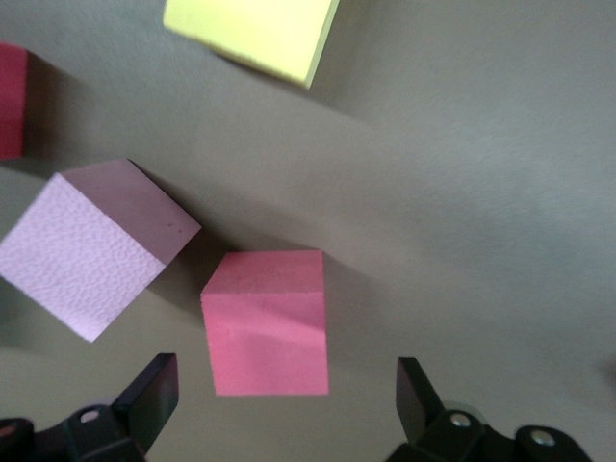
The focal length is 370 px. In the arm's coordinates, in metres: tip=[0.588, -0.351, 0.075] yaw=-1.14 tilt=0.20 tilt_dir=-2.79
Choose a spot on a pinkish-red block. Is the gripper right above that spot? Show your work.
Pinkish-red block: pixel (13, 125)
Spot straight below the gripper: (290, 348)
Gap right in the picture ≈ -0.155 m
Gap up in the picture ≈ 0.110 m
Picture right, in the arm's axes = (cos(yaw), sin(yaw)) = (cos(-1.14), sin(-1.14)) = (0.418, -0.909)
Picture up, in the arm's axes = (-sin(yaw), cos(yaw)) = (0.909, 0.418)
Move = gap right · picture right + gap up · picture up = -0.155 · (0.418, -0.909) + 0.110 · (0.909, 0.418) = (0.035, 0.187) m
Goal = tip + move = (0.588, -0.351) + (0.035, 0.187) = (0.623, -0.164) m
Distance to move = √(0.035² + 0.187²) = 0.190 m
Lined up (within 0.02 m)? 0.190 ≥ 0.02, so no
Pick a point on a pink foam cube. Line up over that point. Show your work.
Pink foam cube: pixel (262, 298)
Spot straight below the gripper: (290, 348)
Gap right in the picture ≈ -0.013 m
Gap up in the picture ≈ 0.027 m
Picture right, in the arm's axes = (cos(yaw), sin(yaw)) = (cos(-1.14), sin(-1.14)) = (0.418, -0.909)
Picture up, in the arm's axes = (-sin(yaw), cos(yaw)) = (0.909, 0.418)
Move = gap right · picture right + gap up · picture up = -0.013 · (0.418, -0.909) + 0.027 · (0.909, 0.418) = (0.019, 0.023) m
Goal = tip + move = (0.588, -0.351) + (0.019, 0.023) = (0.607, -0.328) m
Distance to move = √(0.019² + 0.023²) = 0.030 m
Lined up before the move (within 0.02 m)? 0.030 ≥ 0.02, so no
